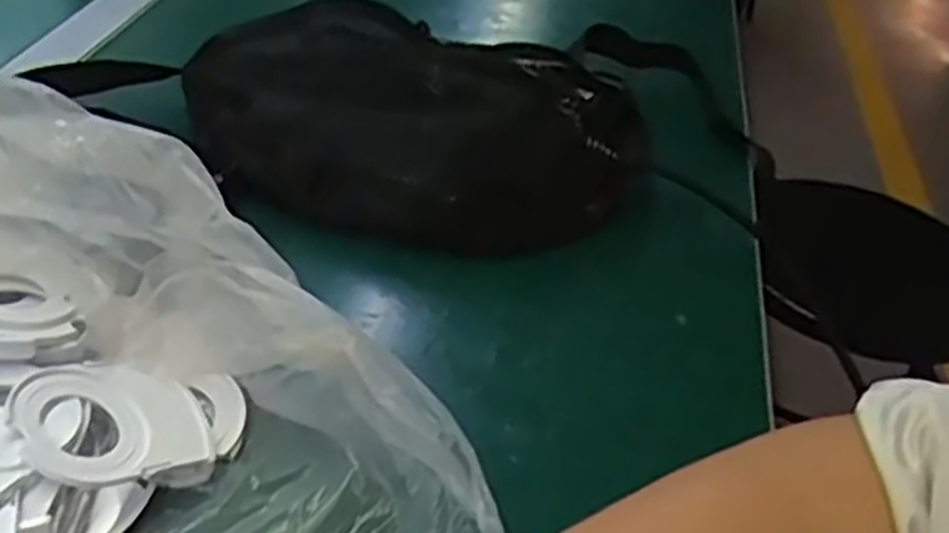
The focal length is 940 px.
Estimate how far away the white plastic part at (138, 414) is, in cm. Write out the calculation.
Opposite edges: (12, 426), (209, 426)
Physical span ≈ 7.4 cm
Apparent span = 209 − 12 = 197 px
Distance = focal length × physical span ÷ apparent span = 940 × 7.4 ÷ 197 = 35.3 cm
